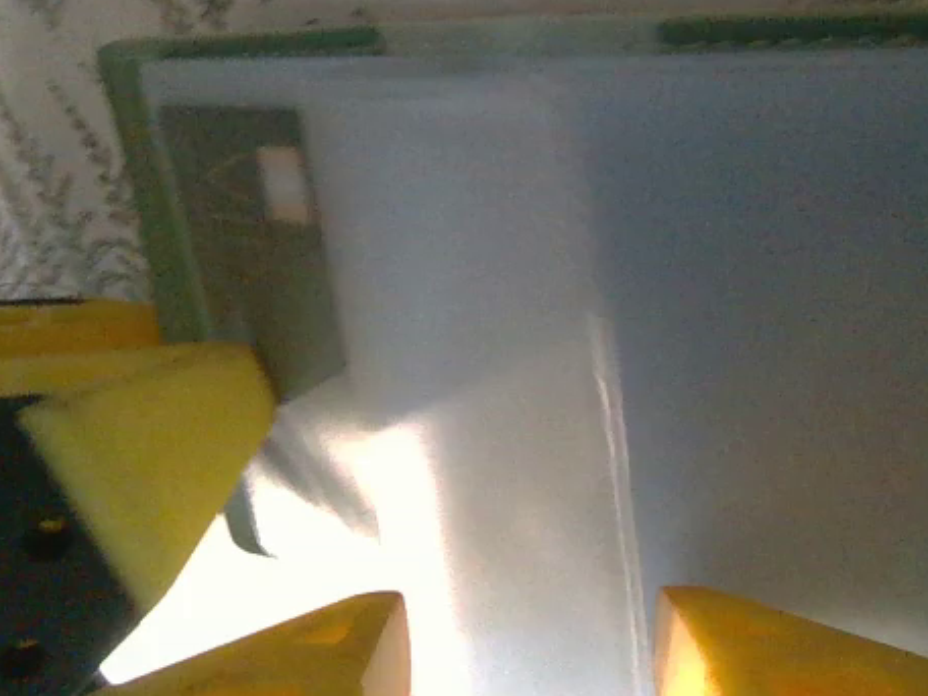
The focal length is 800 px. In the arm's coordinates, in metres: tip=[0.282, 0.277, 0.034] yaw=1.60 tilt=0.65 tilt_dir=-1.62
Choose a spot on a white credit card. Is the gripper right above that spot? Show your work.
White credit card: at (479, 450)
Where the gripper would land: (610, 550)
Gap right in the picture ~ -0.021 m
Gap up in the picture ~ 0.009 m
Picture right, in the arm's axes = (cos(yaw), sin(yaw)) = (cos(1.60), sin(1.60)) = (-0.029, 1.000)
Picture up, in the arm's axes = (-sin(yaw), cos(yaw)) = (-1.000, -0.029)
Move = gap right * picture right + gap up * picture up = -0.021 * (-0.029, 1.000) + 0.009 * (-1.000, -0.029) = (-0.008, -0.021) m
Goal = tip + move = (0.282, 0.277) + (-0.008, -0.021) = (0.274, 0.256) m
Length of the move = sqrt((-0.008)**2 + (-0.021)**2) = 0.022 m
Lined up (within 0.02 m)? 0.022 >= 0.02, so no
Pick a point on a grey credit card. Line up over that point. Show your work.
Grey credit card: at (255, 245)
Where the gripper would land: (610, 550)
Gap right in the picture ~ -0.063 m
Gap up in the picture ~ 0.033 m
Picture right, in the arm's axes = (cos(yaw), sin(yaw)) = (cos(1.60), sin(1.60)) = (-0.029, 1.000)
Picture up, in the arm's axes = (-sin(yaw), cos(yaw)) = (-1.000, -0.029)
Move = gap right * picture right + gap up * picture up = -0.063 * (-0.029, 1.000) + 0.033 * (-1.000, -0.029) = (-0.031, -0.064) m
Goal = tip + move = (0.282, 0.277) + (-0.031, -0.064) = (0.251, 0.213) m
Length of the move = sqrt((-0.031)**2 + (-0.064)**2) = 0.071 m
Already lined up (within 0.02 m)? 0.071 >= 0.02, so no
